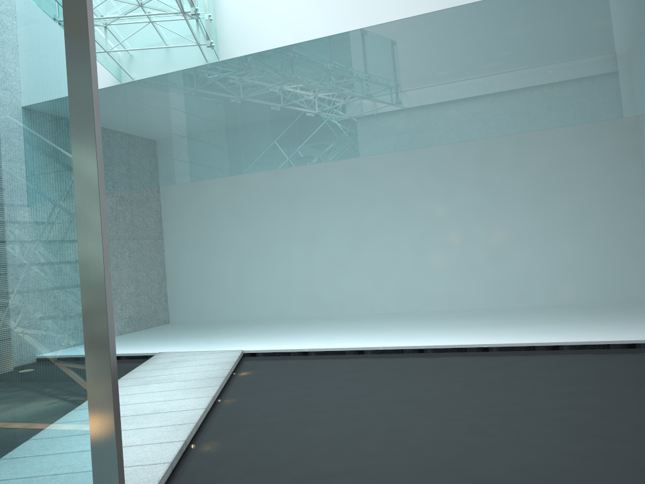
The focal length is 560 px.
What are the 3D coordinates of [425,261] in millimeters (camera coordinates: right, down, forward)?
(1244, 466, 6741)

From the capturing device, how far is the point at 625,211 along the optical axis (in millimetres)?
6006

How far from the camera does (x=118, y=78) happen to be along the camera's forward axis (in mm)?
5422

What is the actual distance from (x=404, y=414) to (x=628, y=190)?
445 cm

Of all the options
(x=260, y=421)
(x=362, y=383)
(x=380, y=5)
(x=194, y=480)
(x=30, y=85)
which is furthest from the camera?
(x=380, y=5)

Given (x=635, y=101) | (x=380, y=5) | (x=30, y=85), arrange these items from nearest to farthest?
(x=30, y=85), (x=635, y=101), (x=380, y=5)

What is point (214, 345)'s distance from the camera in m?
5.48

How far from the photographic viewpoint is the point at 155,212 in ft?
26.1

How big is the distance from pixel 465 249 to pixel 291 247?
2230mm

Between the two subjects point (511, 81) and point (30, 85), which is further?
point (511, 81)

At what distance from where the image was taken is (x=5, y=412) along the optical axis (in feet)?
6.10

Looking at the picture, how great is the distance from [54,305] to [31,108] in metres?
0.66

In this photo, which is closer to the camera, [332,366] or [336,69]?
[332,366]

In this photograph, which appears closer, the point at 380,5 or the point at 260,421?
the point at 260,421

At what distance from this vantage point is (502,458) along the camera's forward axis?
2178 mm

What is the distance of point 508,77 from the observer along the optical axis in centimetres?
426

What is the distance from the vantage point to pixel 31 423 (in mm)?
1815

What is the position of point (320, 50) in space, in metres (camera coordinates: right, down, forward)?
(-0.01, -1.48, 4.80)

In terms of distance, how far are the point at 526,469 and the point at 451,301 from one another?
4.63 meters

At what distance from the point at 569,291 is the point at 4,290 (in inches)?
227

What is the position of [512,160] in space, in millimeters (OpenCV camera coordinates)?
(2183, -715, 6417)

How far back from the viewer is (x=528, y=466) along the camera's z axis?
2.08 meters

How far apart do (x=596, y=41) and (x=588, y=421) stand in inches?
111
